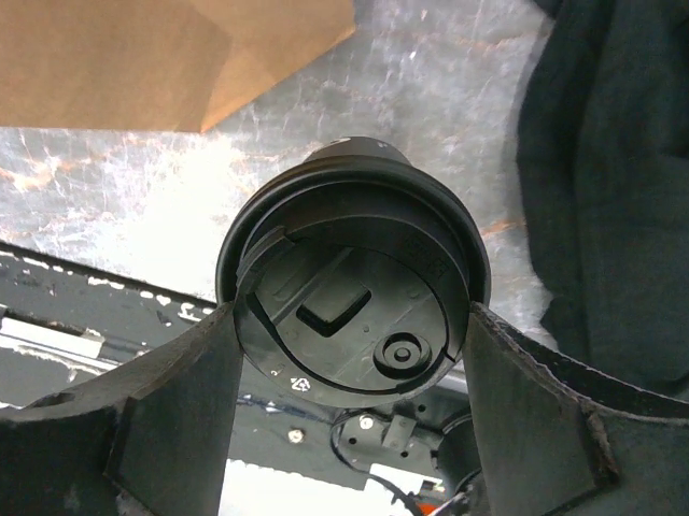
Range to the coffee cup at (351,161)? Round it. -> 15 cm
Range to pixel (202,283)? Round it. -> 32 cm
Check whether the distance from the camera to pixel (139,87) exceeds 8 cm. -> Yes
between pixel (618,51) and pixel (0,94) which is further from camera -> Pixel (618,51)
Does the camera see pixel (178,61) at a greater distance than pixel (200,194)? -> No
